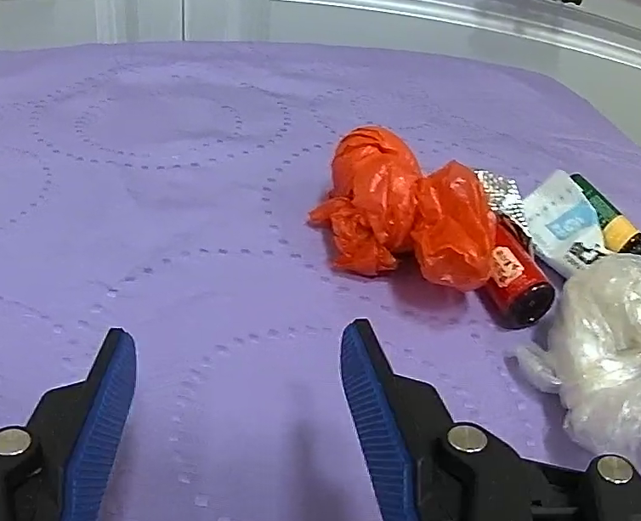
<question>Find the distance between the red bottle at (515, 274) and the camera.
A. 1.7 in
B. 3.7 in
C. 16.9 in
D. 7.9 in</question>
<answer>D.</answer>
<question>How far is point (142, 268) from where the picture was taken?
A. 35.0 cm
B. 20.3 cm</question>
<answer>B.</answer>
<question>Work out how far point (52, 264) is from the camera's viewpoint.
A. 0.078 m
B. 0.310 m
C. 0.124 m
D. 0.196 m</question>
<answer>D.</answer>
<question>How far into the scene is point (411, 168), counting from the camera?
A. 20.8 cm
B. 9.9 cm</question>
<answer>A.</answer>
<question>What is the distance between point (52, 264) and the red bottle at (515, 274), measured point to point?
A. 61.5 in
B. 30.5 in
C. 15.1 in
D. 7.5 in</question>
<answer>D.</answer>
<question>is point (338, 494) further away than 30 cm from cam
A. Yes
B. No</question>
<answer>B.</answer>
